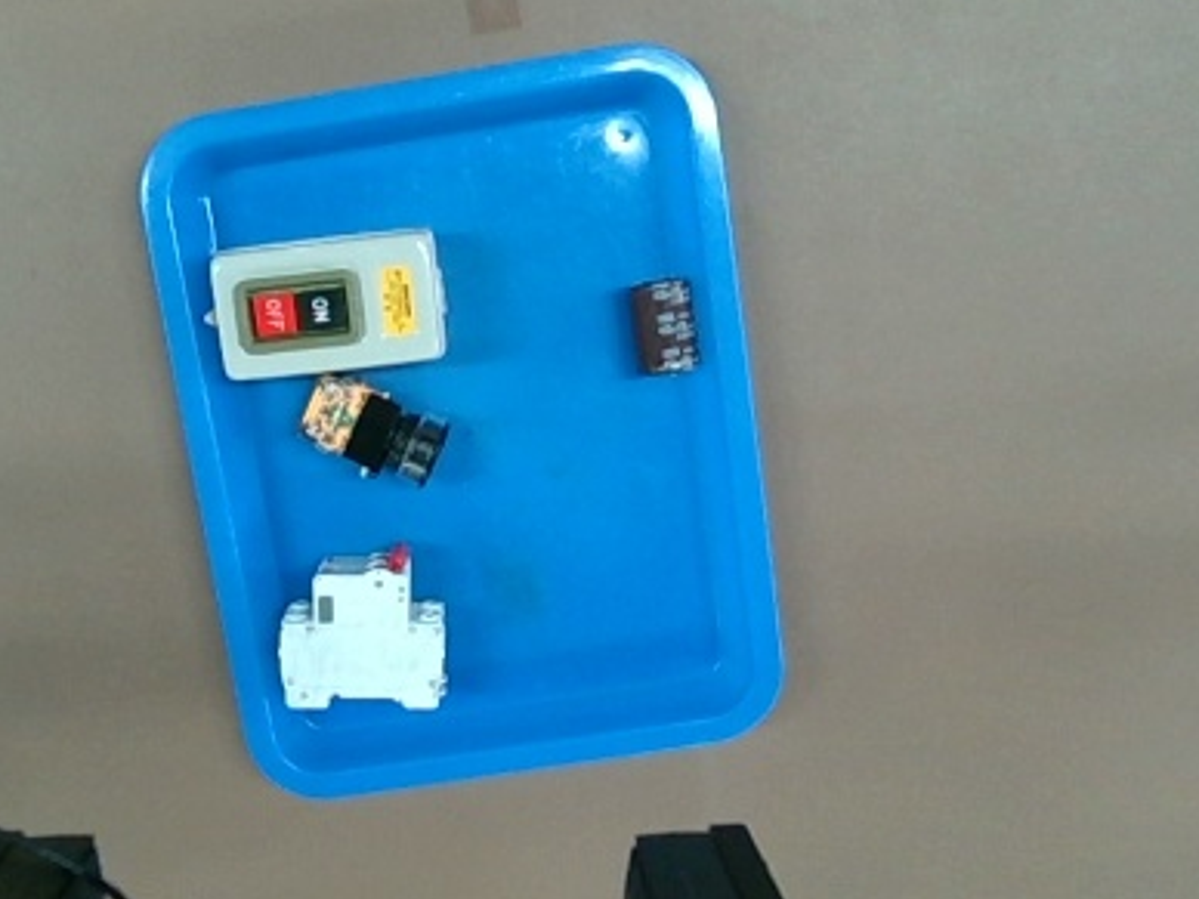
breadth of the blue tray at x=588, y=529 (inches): 10.3
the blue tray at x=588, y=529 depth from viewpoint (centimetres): 59.5
